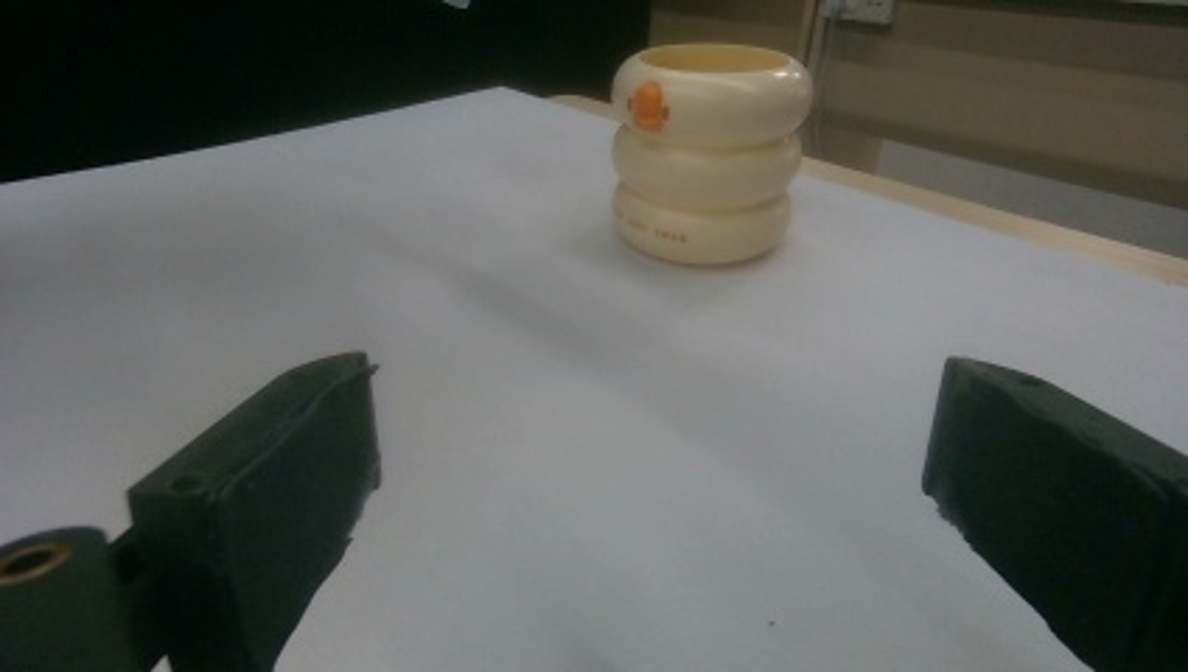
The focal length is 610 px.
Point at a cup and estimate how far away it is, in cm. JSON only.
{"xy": [710, 102], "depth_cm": 27.9}
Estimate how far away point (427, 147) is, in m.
0.495
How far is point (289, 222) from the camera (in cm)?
37.7
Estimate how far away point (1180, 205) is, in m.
1.248
